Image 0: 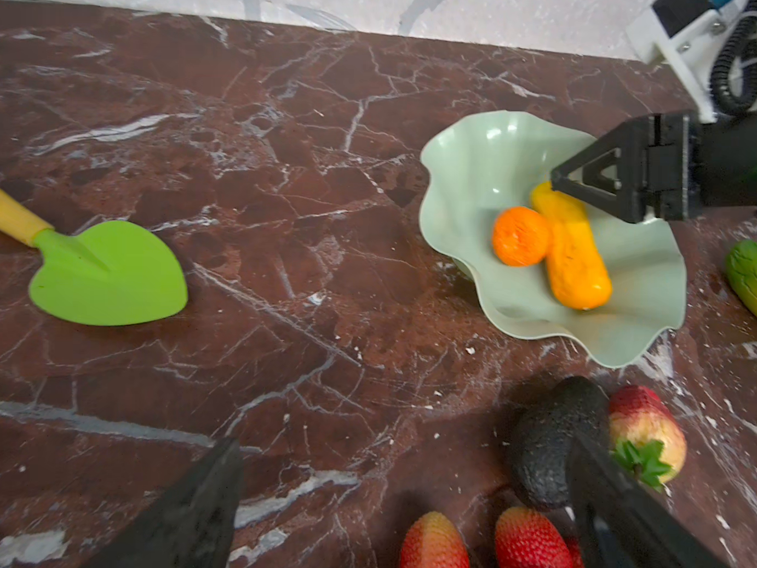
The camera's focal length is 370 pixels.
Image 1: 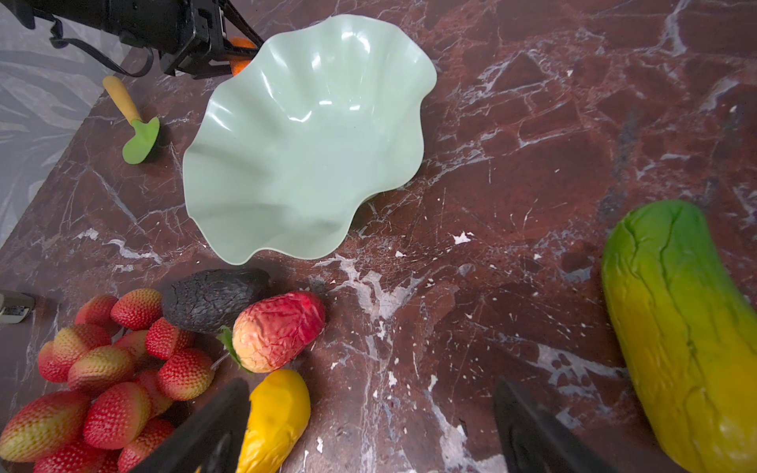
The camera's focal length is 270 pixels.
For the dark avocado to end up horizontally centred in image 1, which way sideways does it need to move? right
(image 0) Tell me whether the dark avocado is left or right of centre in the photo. right
